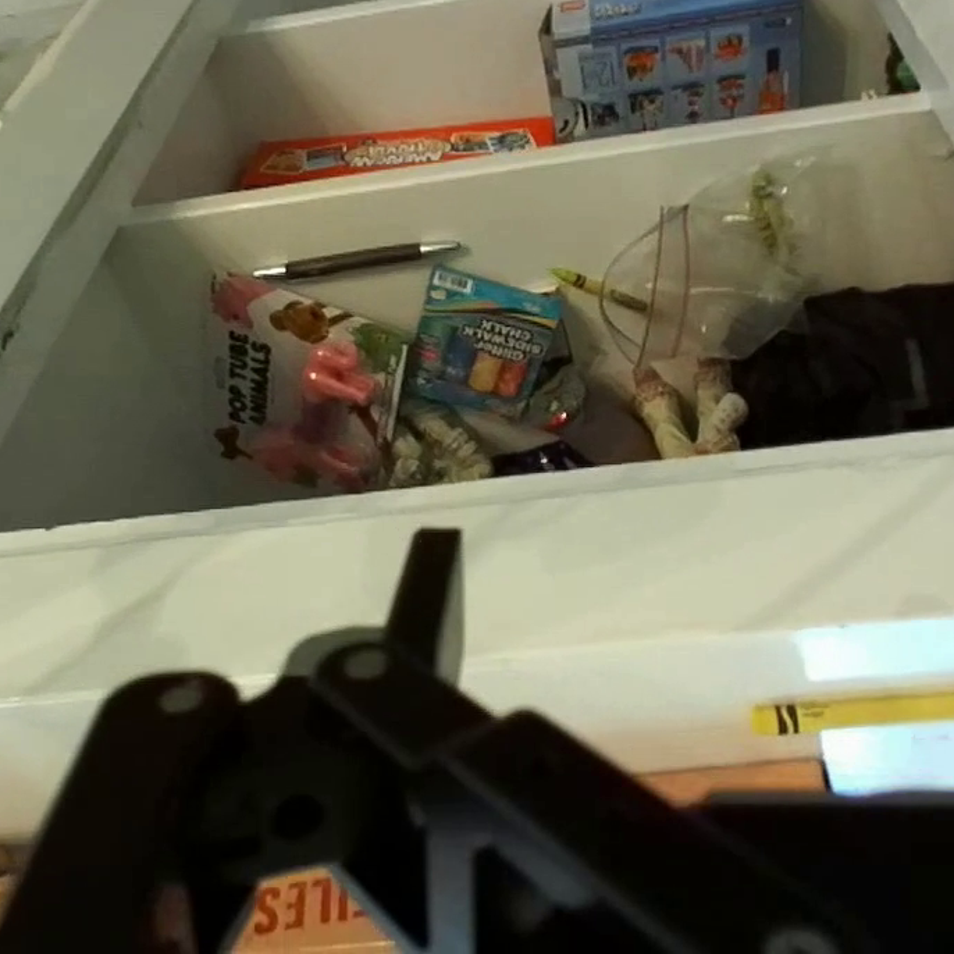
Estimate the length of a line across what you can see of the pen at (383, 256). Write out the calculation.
True size ≈ 13.8 cm
Opposite edges: (255, 277), (461, 244)
Size in the image = √((461 − 255)² + (277 − 244)²) = 209 px
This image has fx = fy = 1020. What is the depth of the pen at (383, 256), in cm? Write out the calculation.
Distance from the camera = focal length × true size ÷ size in the image = 1020 × 13.8 ÷ 209 = 67.3 cm
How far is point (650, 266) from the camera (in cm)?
60.2
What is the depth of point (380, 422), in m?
0.719
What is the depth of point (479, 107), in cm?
89.2
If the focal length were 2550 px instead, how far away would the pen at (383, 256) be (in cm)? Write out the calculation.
Distance from the camera = focal length × true size ÷ size in the image = 2550 × 13.8 ÷ 209 = 168.4 cm
